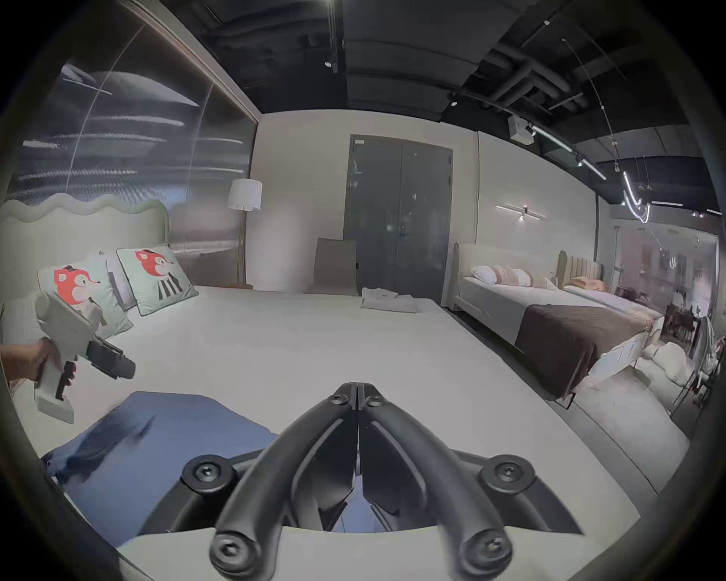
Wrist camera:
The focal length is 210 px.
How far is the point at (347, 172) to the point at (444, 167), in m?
1.369 metres

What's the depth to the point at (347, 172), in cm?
254.0 centimetres

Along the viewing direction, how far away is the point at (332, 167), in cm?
251.1 centimetres

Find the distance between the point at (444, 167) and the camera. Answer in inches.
101.3 inches

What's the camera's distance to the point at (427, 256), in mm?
2860 millimetres

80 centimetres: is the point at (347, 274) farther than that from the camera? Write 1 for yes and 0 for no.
1

